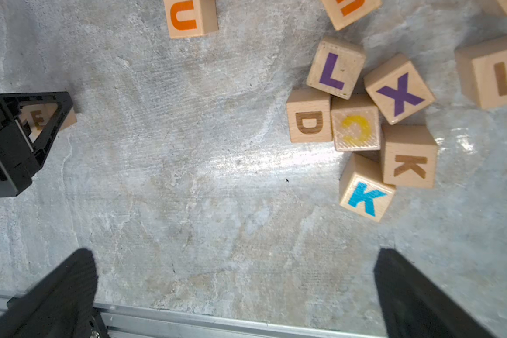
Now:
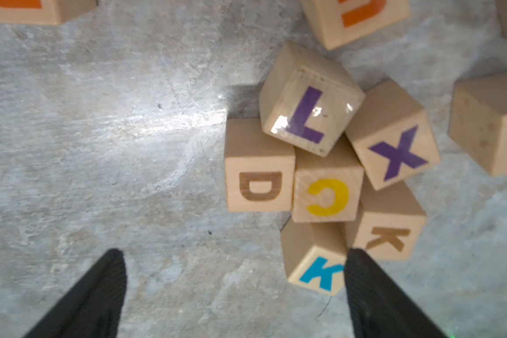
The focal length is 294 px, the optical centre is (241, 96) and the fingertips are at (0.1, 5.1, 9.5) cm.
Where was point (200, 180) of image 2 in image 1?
[277, 136]
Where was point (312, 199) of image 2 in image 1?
[345, 131]
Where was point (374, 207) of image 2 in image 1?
[394, 139]
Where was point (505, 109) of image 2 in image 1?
[474, 56]
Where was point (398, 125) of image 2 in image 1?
[394, 73]
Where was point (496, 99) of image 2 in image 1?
[474, 52]
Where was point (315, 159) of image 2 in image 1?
[342, 101]
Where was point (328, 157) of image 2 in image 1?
[350, 99]
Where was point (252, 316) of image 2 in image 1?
[327, 266]
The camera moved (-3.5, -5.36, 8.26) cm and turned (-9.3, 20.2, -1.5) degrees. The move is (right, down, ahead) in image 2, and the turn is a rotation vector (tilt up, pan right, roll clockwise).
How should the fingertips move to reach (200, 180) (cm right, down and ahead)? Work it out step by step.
Match in image 1: (277, 136)
Lens distortion: small
Corrected for the turn = (277, 136) rotated by (9.3, -20.2, 1.5) degrees = (171, 87)
Shift in y = 87 − 180 = -93 px
Pixels from centre = 87 − 96 = -9 px
Depth = (focal length × move down − pixels from centre × move ahead) ÷ shift = (294 × (-5.36) − (-9) × 8.26) ÷ (-93) = (-1575.84 − (-74.34)) ÷ (-93) = -1501.5 ÷ (-93) = 16.1 cm
Right of the camera ≈ -2.2 cm
Down from the camera ≈ 4.3 cm
From the fingertips = (right, down, depth) − fingertips = (-2.2, 4.3, 16.1) − (0.1, 5.1, 9.5) = (-2.3, -0.8, 6.6) cm
Is that point where the fingertips would close? no
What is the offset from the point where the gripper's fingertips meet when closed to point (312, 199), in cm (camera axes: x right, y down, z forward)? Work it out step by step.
Match in image 1: (345, 131)
Lens distortion: small
Corrected for the turn = (345, 131) rotated by (9.3, -20.2, 1.5) degrees = (237, 83)
Shift in y = 83 − 199 = -116 px
Pixels from centre = 83 − 96 = -13 px
Depth = (focal length × move down − pixels from centre × move ahead) ÷ shift = (294 × (-5.36) − (-13) × 8.26) ÷ (-116) = (-1575.84 − (-107.38)) ÷ (-116) = -1468.46 ÷ (-116) = 12.7 cm
Right of the camera ≈ 3.1 cm
Down from the camera ≈ 4.2 cm
From the fingertips = (right, down, depth) − fingertips = (3.1, 4.2, 12.7) − (0.1, 5.1, 9.5) = (3.0, -0.9, 3.2) cm
Is that point where the fingertips would close? no
